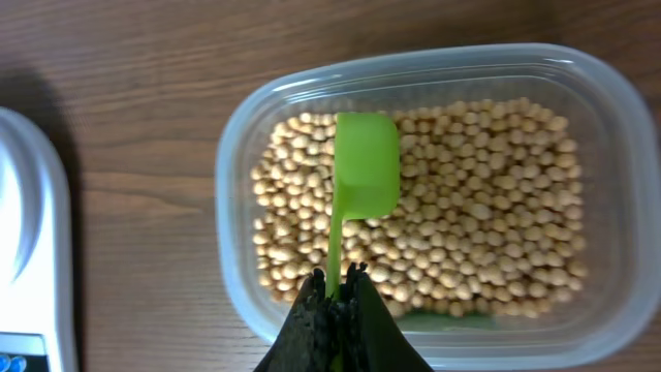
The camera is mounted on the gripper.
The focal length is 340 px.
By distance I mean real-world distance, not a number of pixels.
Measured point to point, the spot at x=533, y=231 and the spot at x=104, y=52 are 29.5 centimeters apart.
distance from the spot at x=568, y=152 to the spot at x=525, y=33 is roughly 8.8 centimeters
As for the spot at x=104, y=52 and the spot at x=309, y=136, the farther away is the spot at x=104, y=52.
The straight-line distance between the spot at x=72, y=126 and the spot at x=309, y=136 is 20.4 centimeters.
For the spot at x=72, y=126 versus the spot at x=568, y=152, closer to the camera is the spot at x=568, y=152.
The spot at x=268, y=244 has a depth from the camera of 15.2 centimeters.
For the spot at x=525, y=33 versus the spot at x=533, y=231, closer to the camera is the spot at x=533, y=231.
